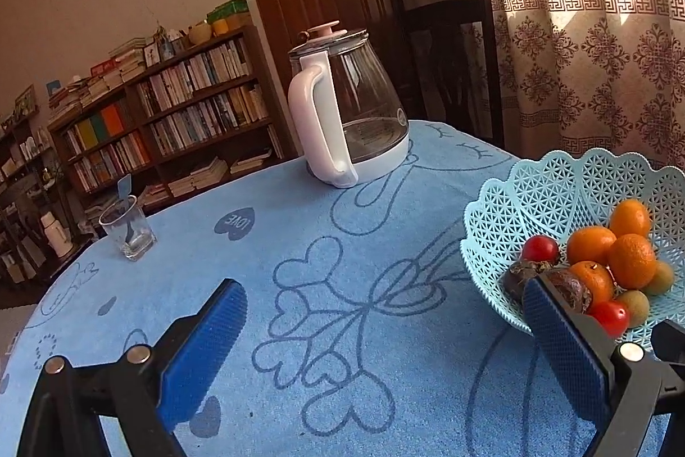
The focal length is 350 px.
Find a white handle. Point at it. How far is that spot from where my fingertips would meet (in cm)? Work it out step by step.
Where the fingertips would meet: pixel (383, 271), depth ≈ 13.1 cm
White handle: pixel (330, 164), depth ≈ 38.8 cm
Ahead = object depth - fingertip depth = 38.8 - 13.1 = 25.7 cm
Right of the fingertips ≈ -6.1 cm
Down from the fingertips ≈ -5.4 cm
Straight-line distance = sqrt(ahead^2 + right^2 + down^2) = sqrt(25.7^2 + (-6.1)^2 + (-5.4)^2) = 27.0 cm
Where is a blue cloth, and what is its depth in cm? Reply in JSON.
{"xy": [370, 367], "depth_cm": 21.3}
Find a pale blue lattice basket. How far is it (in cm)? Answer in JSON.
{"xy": [557, 194], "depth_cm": 29.1}
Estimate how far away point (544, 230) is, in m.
0.28
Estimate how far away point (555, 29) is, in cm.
74.8
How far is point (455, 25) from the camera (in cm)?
114.0
